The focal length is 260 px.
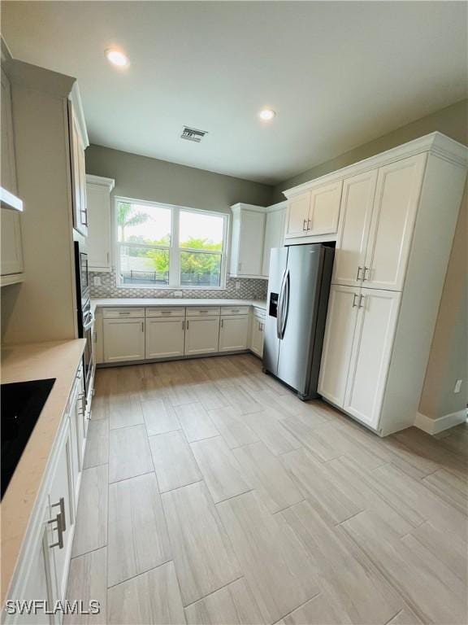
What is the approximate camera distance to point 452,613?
45.5 inches

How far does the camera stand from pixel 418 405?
8.32 ft

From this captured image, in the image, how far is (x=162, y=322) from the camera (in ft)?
11.7

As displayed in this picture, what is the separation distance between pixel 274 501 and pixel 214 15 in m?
2.98

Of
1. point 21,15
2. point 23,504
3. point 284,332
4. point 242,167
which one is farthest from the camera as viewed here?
point 242,167

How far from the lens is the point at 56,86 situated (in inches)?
59.4

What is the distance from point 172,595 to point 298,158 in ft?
13.6

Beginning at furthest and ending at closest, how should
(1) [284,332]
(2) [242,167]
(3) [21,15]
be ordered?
1. (2) [242,167]
2. (1) [284,332]
3. (3) [21,15]

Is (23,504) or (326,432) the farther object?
(326,432)

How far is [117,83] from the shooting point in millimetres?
2203

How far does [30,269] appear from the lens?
1.66 metres

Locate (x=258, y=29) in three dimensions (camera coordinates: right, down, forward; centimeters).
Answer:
(15, -176, 163)

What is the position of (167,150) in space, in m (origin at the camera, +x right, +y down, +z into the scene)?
(-0.88, -2.13, 3.46)

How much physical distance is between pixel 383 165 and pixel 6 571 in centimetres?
292

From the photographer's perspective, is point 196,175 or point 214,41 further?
point 196,175

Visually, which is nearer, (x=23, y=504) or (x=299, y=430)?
(x=23, y=504)

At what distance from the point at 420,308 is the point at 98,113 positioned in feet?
11.8

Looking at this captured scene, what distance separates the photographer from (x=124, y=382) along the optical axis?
3062 mm

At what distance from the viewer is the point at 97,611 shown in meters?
1.08

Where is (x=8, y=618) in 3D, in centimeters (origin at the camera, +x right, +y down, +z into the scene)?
(-43, 58, 50)

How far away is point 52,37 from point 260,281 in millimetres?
3724

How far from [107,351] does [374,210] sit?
3.31 m

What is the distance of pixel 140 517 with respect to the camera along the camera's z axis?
4.89ft
